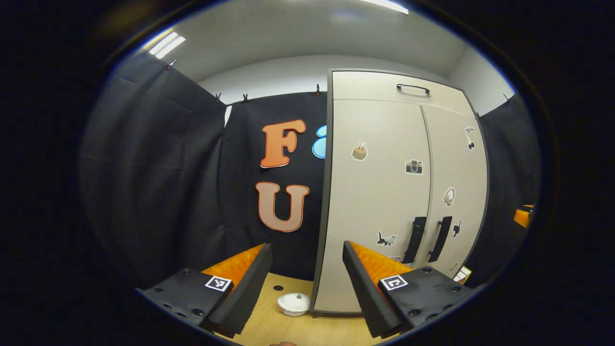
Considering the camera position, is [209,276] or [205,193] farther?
[205,193]

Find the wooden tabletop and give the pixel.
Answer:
(307, 332)

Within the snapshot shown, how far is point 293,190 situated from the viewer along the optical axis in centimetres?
84.6

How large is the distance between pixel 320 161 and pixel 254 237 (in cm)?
68.5

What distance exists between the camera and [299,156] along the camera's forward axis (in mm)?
856

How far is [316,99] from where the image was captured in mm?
872

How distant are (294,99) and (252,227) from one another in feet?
3.25

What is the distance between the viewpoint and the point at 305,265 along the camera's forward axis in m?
0.81

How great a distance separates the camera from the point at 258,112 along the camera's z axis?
0.95m

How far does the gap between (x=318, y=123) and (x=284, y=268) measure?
1.07 m

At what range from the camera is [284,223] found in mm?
845

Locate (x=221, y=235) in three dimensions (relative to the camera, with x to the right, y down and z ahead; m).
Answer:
(-0.581, 0.461, 0.850)

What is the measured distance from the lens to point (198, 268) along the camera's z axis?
2.054 ft

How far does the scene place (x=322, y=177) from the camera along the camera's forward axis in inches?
32.21

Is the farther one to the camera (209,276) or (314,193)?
(314,193)

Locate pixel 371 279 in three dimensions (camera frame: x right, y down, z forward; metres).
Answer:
(0.041, 0.076, 0.072)

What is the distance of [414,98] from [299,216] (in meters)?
0.86
